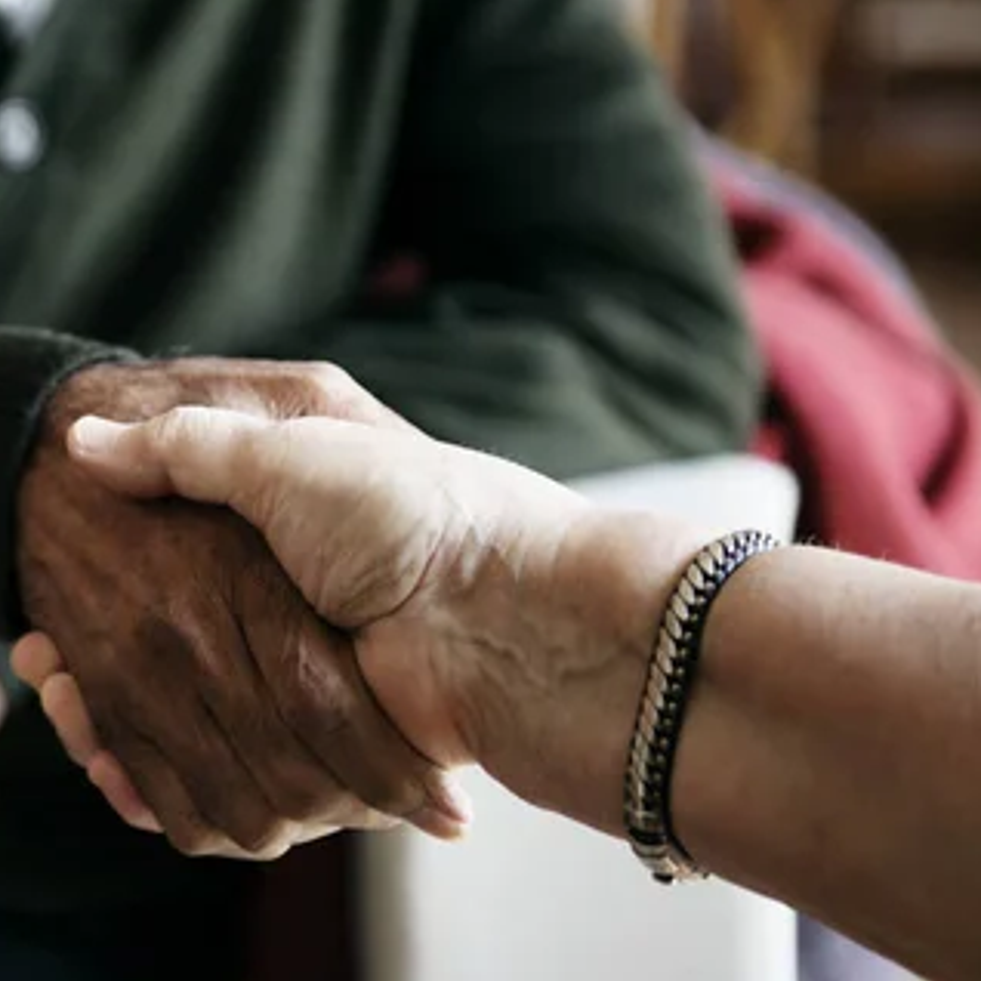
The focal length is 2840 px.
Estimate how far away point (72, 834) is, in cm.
75.9
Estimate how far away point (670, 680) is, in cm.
53.7
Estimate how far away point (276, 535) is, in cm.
57.8
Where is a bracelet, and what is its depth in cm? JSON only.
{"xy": [670, 704], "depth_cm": 53.6}
